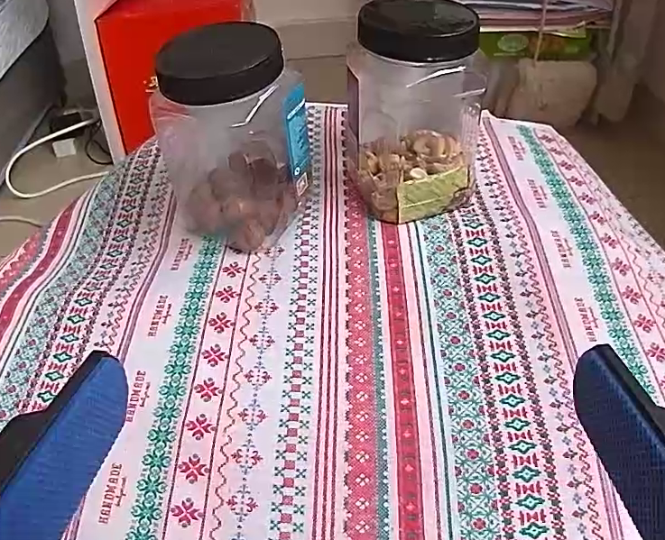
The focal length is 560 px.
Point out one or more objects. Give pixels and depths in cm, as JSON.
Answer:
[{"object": "counter", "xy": [362, 416], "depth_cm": 33.7}]

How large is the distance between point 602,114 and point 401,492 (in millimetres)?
993

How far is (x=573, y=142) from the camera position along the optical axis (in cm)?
99.2

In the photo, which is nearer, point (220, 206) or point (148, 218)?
point (220, 206)

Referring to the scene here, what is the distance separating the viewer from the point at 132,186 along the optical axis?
518 mm

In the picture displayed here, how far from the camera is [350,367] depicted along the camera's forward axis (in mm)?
364

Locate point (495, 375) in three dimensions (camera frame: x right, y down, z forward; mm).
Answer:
(107, 71, 352)

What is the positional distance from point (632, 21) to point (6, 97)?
1.199m

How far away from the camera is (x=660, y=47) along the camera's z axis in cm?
91.2

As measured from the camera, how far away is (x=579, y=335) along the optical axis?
0.363 metres

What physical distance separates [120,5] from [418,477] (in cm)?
93.1

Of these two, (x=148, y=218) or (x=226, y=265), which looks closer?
(x=226, y=265)

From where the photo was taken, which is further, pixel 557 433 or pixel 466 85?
pixel 466 85

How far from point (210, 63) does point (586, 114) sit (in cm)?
91.5

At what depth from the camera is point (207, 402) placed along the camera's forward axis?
345mm

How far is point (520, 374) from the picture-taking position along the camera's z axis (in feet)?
1.148

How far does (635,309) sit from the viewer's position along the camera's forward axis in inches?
14.87

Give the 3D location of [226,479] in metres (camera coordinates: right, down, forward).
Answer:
(-0.062, 0.124, 0.307)
